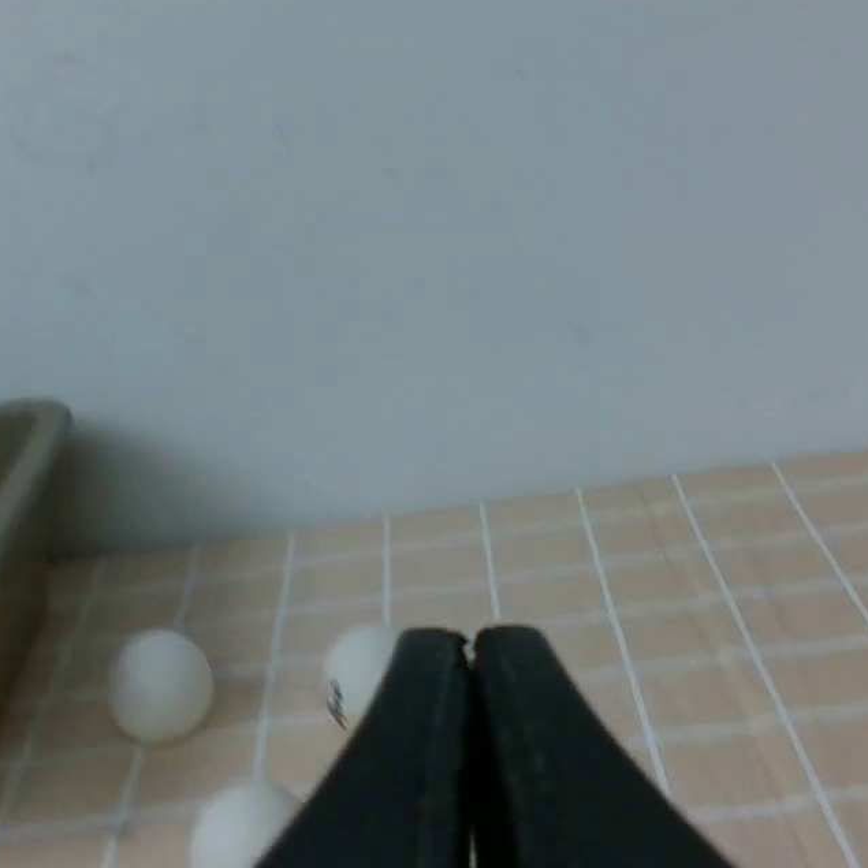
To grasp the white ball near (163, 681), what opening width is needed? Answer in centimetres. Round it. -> 4 cm
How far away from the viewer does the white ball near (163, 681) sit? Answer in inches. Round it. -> 18 in
